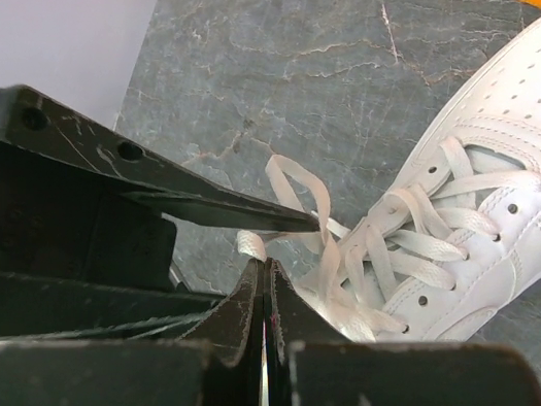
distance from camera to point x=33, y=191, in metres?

About 0.144 metres

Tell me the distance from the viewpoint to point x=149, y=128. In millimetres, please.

About 538 millimetres

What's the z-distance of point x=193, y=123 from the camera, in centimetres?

About 46.3 centimetres

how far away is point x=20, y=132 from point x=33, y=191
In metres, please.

About 0.025 metres

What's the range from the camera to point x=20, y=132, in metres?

About 0.128 metres

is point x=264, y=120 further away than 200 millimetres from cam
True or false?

True

